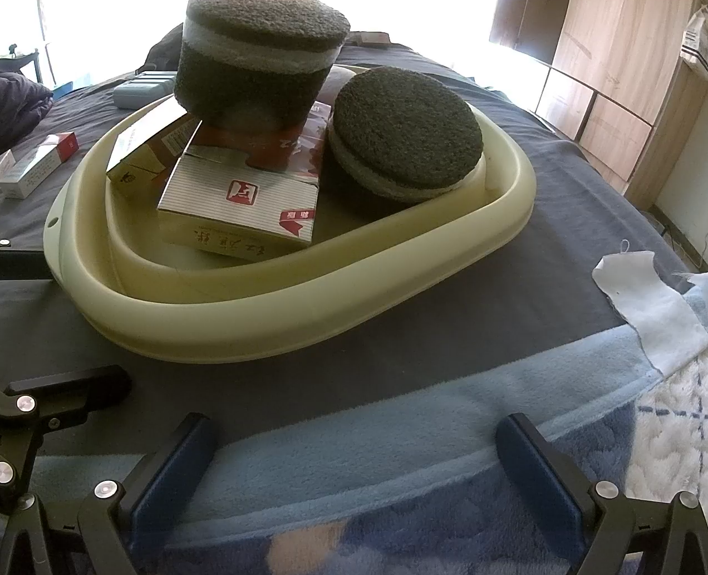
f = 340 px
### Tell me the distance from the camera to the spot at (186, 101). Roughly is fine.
114 mm.

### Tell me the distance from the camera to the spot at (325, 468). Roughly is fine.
103 mm.

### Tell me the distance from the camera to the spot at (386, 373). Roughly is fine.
130 mm.

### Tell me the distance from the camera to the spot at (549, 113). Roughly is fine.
1300 mm.

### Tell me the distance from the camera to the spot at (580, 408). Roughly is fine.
112 mm.

